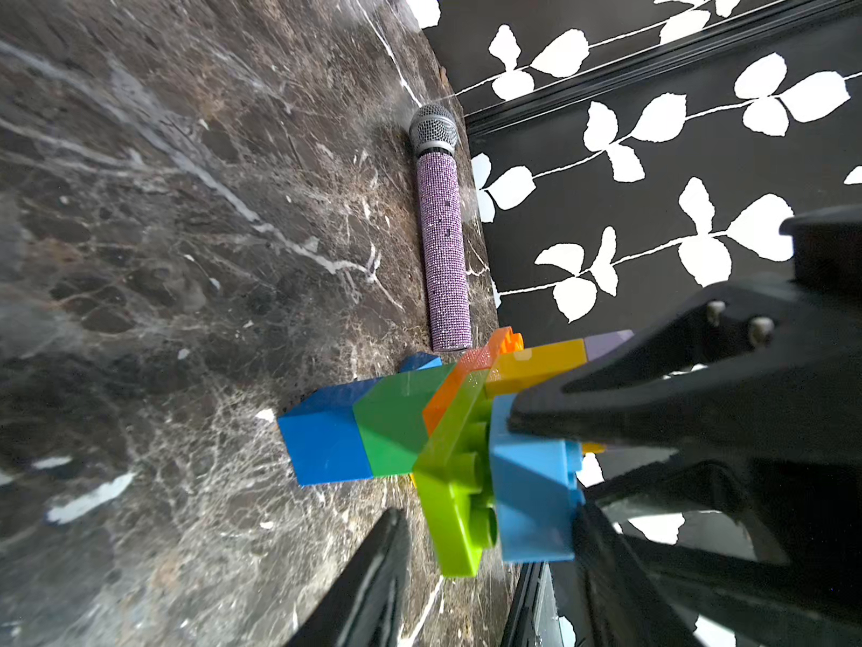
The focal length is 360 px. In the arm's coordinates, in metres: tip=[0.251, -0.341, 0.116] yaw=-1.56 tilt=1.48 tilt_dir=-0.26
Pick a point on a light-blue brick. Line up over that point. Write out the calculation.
Light-blue brick: pixel (532, 500)
Going straight down, the gripper lands at: (485, 519)
Error right in the image ≈ -0.003 m
Error up in the image ≈ 0.002 m
Image right, in the arm's axes = (cos(yaw), sin(yaw)) = (cos(-1.56), sin(-1.56)) = (0.011, -1.000)
Image up, in the arm's axes = (-sin(yaw), cos(yaw)) = (1.000, 0.011)
Move = error right · image right + error up · image up = -0.003 · (0.011, -1.000) + 0.002 · (1.000, 0.011) = (0.002, 0.003) m
Target = tip + move = (0.251, -0.341) + (0.002, 0.003) = (0.253, -0.338) m
Length of the move = √(0.002² + 0.003²) = 0.004 m
Already lined up (within 0.02 m)? 0.004 < 0.02, so yes
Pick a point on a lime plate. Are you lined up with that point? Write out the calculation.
Lime plate: pixel (454, 504)
Going straight down, the gripper lands at: (485, 519)
Error right in the image ≈ -0.009 m
Error up in the image ≈ 0.001 m
Image right, in the arm's axes = (cos(yaw), sin(yaw)) = (cos(-1.56), sin(-1.56)) = (0.011, -1.000)
Image up, in the arm's axes = (-sin(yaw), cos(yaw)) = (1.000, 0.011)
Move = error right · image right + error up · image up = -0.009 · (0.011, -1.000) + 0.001 · (1.000, 0.011) = (0.001, 0.009) m
Target = tip + move = (0.251, -0.341) + (0.001, 0.009) = (0.252, -0.332) m
Length of the move = √(0.001² + 0.009²) = 0.009 m
Lined up (within 0.02 m)? 0.009 < 0.02, so yes
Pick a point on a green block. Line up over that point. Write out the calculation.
Green block: pixel (402, 432)
Going straight down, the gripper lands at: (485, 519)
Error right in the image ≈ 0.020 m (measured in the arm's xy plane; from this camera angle, the point appears left of the landing spot)
Error up in the image ≈ 0.043 m
Image right, in the arm's axes = (cos(yaw), sin(yaw)) = (cos(-1.56), sin(-1.56)) = (0.011, -1.000)
Image up, in the arm's axes = (-sin(yaw), cos(yaw)) = (1.000, 0.011)
Move = error right · image right + error up · image up = 0.020 · (0.011, -1.000) + 0.043 · (1.000, 0.011) = (0.043, -0.020) m
Target = tip + move = (0.251, -0.341) + (0.043, -0.020) = (0.294, -0.361) m
Length of the move = √(0.043² + (-0.020)²) = 0.047 m
Already lined up (within 0.02 m)? 0.047 ≥ 0.02, so no
